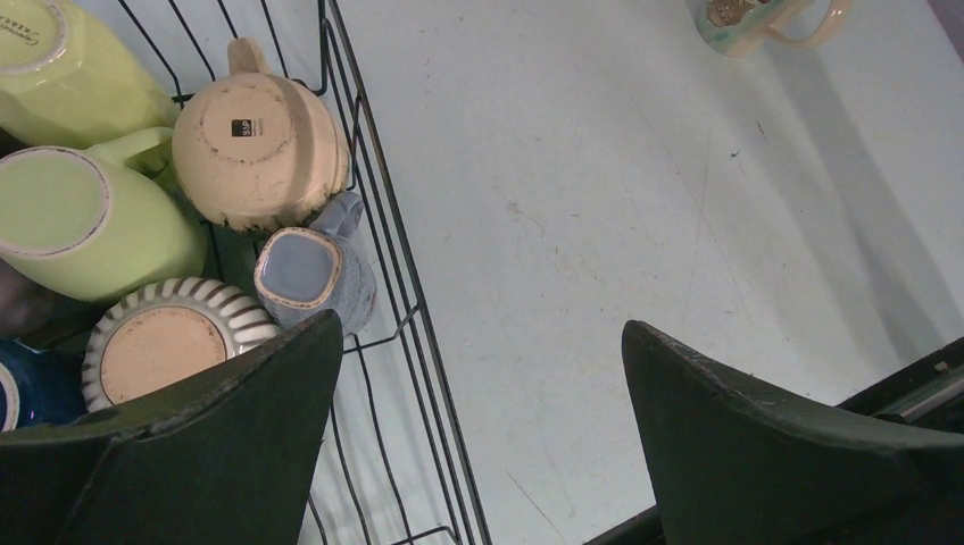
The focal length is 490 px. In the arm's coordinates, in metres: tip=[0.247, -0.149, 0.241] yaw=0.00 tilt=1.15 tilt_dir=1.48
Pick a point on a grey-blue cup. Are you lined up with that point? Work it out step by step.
Grey-blue cup: at (307, 274)
Where the gripper would land if it went straight down: (421, 374)
Gap right in the picture ≈ -0.071 m
Gap up in the picture ≈ 0.046 m
Picture right, in the arm's axes = (cos(yaw), sin(yaw)) = (cos(0.00), sin(0.00)) = (1.000, 0.000)
Picture up, in the arm's axes = (-sin(yaw), cos(yaw)) = (0.000, 1.000)
Move = gap right * picture right + gap up * picture up = -0.071 * (1.000, 0.000) + 0.046 * (0.000, 1.000) = (-0.071, 0.046) m
Target = tip + move = (0.247, -0.149) + (-0.071, 0.046) = (0.176, -0.103) m
Distance to move = sqrt((-0.071)^2 + 0.046^2) = 0.085 m
Lined up (within 0.02 m)? 0.085 >= 0.02, so no
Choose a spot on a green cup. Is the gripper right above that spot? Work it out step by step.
Green cup: at (69, 217)
Where the gripper would land if it went straight down: (421, 374)
Gap right in the picture ≈ -0.181 m
Gap up in the picture ≈ 0.066 m
Picture right, in the arm's axes = (cos(yaw), sin(yaw)) = (cos(0.00), sin(0.00)) = (1.000, 0.000)
Picture up, in the arm's axes = (-sin(yaw), cos(yaw)) = (0.000, 1.000)
Move = gap right * picture right + gap up * picture up = -0.181 * (1.000, 0.000) + 0.066 * (0.000, 1.000) = (-0.181, 0.066) m
Target = tip + move = (0.247, -0.149) + (-0.181, 0.066) = (0.066, -0.083) m
Distance to move = sqrt((-0.181)^2 + 0.066^2) = 0.193 m
Lined up (within 0.02 m)? 0.193 >= 0.02, so no
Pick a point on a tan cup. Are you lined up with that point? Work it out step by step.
Tan cup: at (259, 141)
Where the gripper would land if it went straight down: (421, 374)
Gap right in the picture ≈ -0.102 m
Gap up in the picture ≈ 0.120 m
Picture right, in the arm's axes = (cos(yaw), sin(yaw)) = (cos(0.00), sin(0.00)) = (1.000, 0.000)
Picture up, in the arm's axes = (-sin(yaw), cos(yaw)) = (0.000, 1.000)
Move = gap right * picture right + gap up * picture up = -0.102 * (1.000, 0.000) + 0.120 * (0.000, 1.000) = (-0.102, 0.120) m
Target = tip + move = (0.247, -0.149) + (-0.102, 0.120) = (0.145, -0.029) m
Distance to move = sqrt((-0.102)^2 + 0.120^2) = 0.157 m
Lined up (within 0.02 m)? 0.157 >= 0.02, so no
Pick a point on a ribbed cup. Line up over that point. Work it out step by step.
Ribbed cup: at (172, 342)
Where the gripper would land if it went straight down: (421, 374)
Gap right in the picture ≈ -0.137 m
Gap up in the picture ≈ 0.010 m
Picture right, in the arm's axes = (cos(yaw), sin(yaw)) = (cos(0.00), sin(0.00)) = (1.000, 0.000)
Picture up, in the arm's axes = (-sin(yaw), cos(yaw)) = (0.000, 1.000)
Move = gap right * picture right + gap up * picture up = -0.137 * (1.000, 0.000) + 0.010 * (0.000, 1.000) = (-0.137, 0.010) m
Target = tip + move = (0.247, -0.149) + (-0.137, 0.010) = (0.110, -0.139) m
Distance to move = sqrt((-0.137)^2 + 0.010^2) = 0.137 m
Already lined up (within 0.02 m)? 0.137 >= 0.02, so no
